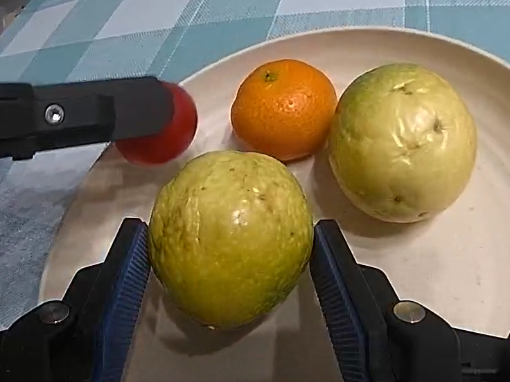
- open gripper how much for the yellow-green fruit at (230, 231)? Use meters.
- 0.045m.
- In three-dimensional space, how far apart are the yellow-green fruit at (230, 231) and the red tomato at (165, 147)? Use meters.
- 0.052m.
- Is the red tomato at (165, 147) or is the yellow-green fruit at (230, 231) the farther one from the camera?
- The red tomato.
